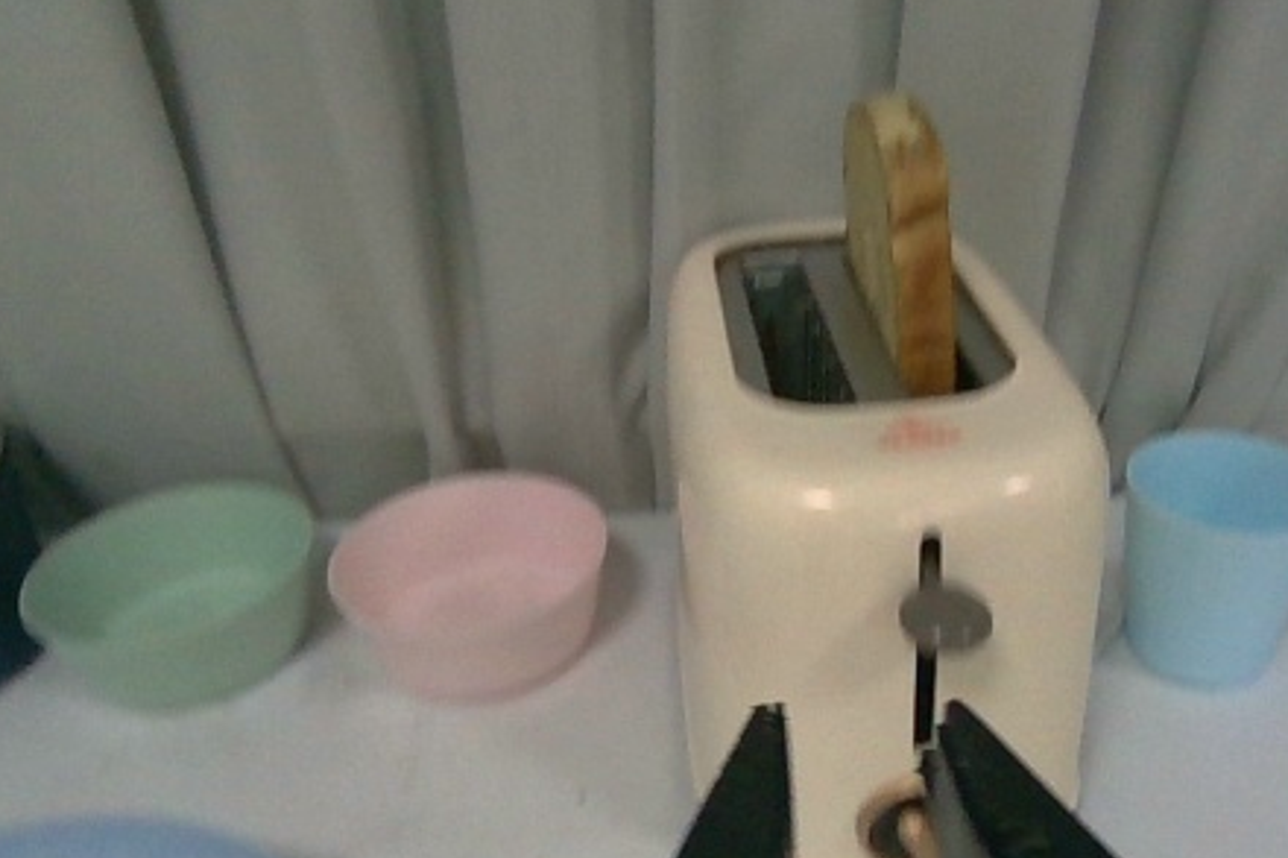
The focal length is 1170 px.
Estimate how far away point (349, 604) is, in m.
0.474
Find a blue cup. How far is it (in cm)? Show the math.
Position in the image: (1187, 613)
Edge pixels: (1227, 431), (1227, 683)
Apparent span = 683 − 431 = 252 px
True span ≈ 10.4 cm
Distance from the camera = focal length × true span ÷ apparent span = 1170 × 10.4 ÷ 252 = 48.3 cm
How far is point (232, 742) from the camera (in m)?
0.466
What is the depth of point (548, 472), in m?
0.568
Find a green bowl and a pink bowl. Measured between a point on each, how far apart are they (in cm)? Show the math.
Green bowl: at (171, 598), depth ≈ 53.9 cm
Pink bowl: at (469, 575), depth ≈ 54.7 cm
Offset in the image plane ≈ 13.8 cm
Depth offset = 54.7 − 53.9 = 0.8 cm
Total distance = √(offset in the image plane² + depth offset²) = √(13.8² + 0.8²) = 13.8 cm
